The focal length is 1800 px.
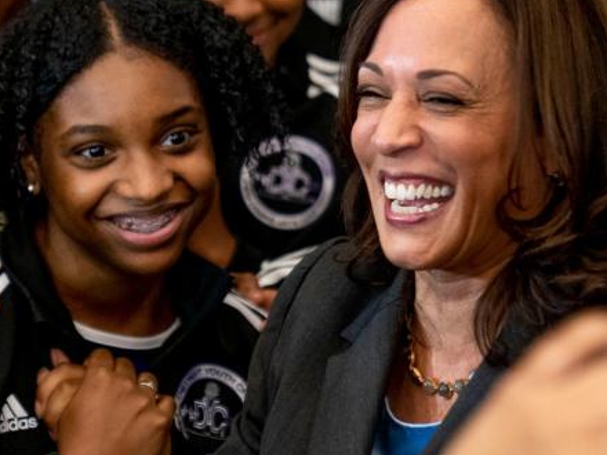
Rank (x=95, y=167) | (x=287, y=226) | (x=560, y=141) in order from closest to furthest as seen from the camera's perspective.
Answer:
(x=560, y=141)
(x=95, y=167)
(x=287, y=226)

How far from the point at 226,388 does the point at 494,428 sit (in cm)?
201

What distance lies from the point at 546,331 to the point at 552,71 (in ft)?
1.12

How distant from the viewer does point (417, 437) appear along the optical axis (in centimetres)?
248

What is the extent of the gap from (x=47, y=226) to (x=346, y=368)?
2.89 ft

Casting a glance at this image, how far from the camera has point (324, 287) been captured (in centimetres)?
270

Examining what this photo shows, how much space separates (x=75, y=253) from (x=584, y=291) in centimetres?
113

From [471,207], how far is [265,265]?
49.0 inches

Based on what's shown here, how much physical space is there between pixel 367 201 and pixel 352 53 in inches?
10.3

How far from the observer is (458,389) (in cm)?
250

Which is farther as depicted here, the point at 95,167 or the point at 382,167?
the point at 95,167

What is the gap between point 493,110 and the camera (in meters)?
2.41

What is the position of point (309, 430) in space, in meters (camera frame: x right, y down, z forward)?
(0.01, 0.29, 2.55)

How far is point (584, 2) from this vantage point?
7.96ft

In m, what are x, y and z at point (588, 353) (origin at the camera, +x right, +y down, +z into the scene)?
(0.19, 0.08, 1.22)

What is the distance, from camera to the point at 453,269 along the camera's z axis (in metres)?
2.52

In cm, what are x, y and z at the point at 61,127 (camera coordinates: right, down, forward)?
(-42, -17, 312)

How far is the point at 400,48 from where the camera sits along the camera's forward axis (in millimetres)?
2441

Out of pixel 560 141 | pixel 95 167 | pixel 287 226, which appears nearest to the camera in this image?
pixel 560 141

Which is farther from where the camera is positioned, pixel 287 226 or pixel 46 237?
pixel 287 226

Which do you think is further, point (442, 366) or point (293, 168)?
point (293, 168)

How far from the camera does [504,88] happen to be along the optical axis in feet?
7.92

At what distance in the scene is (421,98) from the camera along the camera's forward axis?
7.99ft
